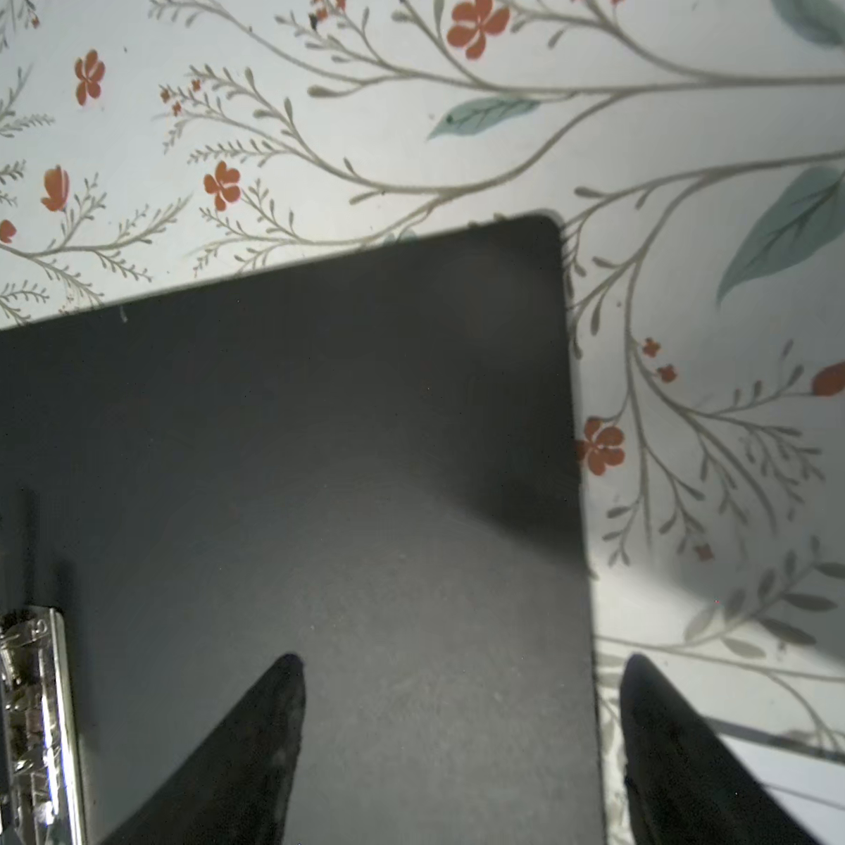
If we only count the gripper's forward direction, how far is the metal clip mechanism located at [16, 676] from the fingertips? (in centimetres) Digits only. 6.2
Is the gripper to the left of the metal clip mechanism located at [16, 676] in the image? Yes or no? no
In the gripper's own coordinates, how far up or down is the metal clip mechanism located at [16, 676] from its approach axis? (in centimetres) 8.2 down
